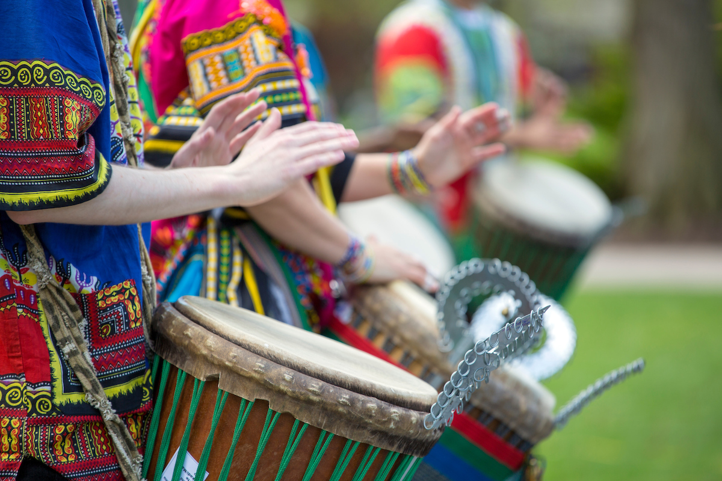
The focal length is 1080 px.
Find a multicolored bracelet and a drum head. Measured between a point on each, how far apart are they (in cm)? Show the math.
Multicolored bracelet: pixel (357, 263), depth ≈ 152.2 cm
Drum head: pixel (310, 354), depth ≈ 124.5 cm
Gap in the image plane ≈ 11.3 cm
Depth gap = 152.2 - 124.5 = 27.7 cm
Total distance = sqrt(gap in the image plane^2 + depth gap^2) = sqrt(11.3^2 + 27.7^2) = 29.9 cm
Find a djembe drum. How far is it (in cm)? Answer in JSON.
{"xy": [539, 219], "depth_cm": 237.4}
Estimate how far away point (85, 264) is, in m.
1.182
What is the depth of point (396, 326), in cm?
150.6
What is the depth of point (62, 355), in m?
1.172
